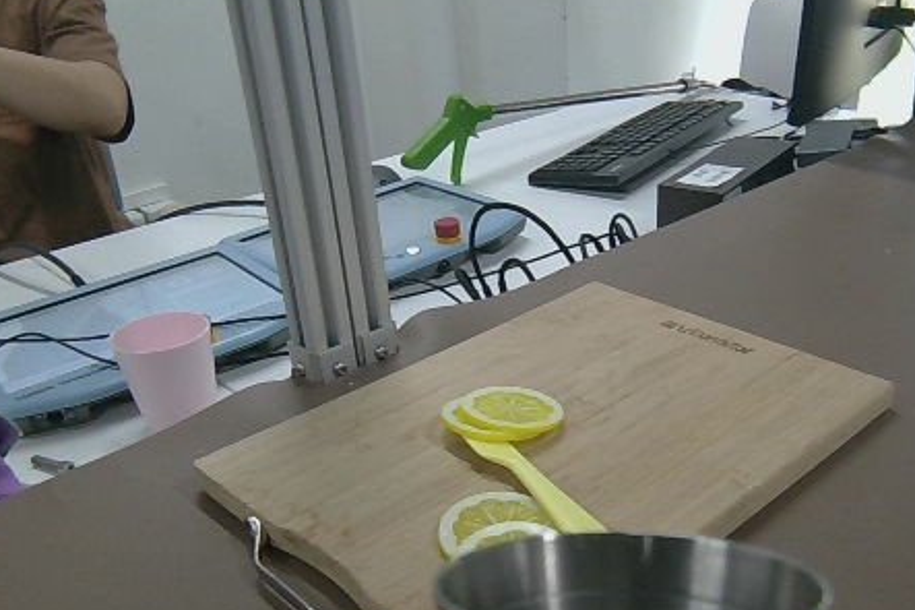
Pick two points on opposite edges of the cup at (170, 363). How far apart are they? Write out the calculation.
Physical size ≈ 6.8 cm
Endpoints: (129, 382), (212, 346)
Size in pixels = √((212 - 129)² + (382 - 346)²) = 90 px
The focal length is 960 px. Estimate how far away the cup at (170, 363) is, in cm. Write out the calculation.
Depth = focal length · physical size / size in pixels = 960 · 6.8 / 90 = 72.5 cm
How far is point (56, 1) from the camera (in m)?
1.36
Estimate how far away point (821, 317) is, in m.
0.69
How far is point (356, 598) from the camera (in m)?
0.43
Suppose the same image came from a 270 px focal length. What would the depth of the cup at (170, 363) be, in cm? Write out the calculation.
Depth = focal length · physical size / size in pixels = 270 · 6.8 / 90 = 20.4 cm
